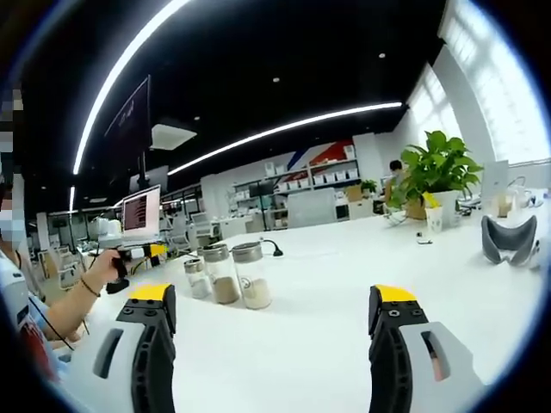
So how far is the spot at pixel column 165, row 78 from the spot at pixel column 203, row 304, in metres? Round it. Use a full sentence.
distance from the spot at pixel column 165, row 78 to the spot at pixel column 203, row 304 is roughly 2.48 metres
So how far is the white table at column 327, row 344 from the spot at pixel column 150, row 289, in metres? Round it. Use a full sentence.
distance from the white table at column 327, row 344 to the spot at pixel column 150, row 289 is roughly 0.21 metres
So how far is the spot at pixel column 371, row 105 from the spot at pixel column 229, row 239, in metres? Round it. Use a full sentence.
distance from the spot at pixel column 371, row 105 to the spot at pixel column 229, row 239 is roughly 3.66 metres
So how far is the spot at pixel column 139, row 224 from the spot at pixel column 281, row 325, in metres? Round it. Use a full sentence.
distance from the spot at pixel column 139, row 224 to the spot at pixel column 281, row 325 is roughly 0.82 metres
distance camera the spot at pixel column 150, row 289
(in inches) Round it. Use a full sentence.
From the lens, the spot at pixel column 150, row 289 is about 3 inches away.
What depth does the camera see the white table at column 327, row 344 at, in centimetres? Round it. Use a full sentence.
The estimated depth of the white table at column 327, row 344 from the camera is 18 centimetres.
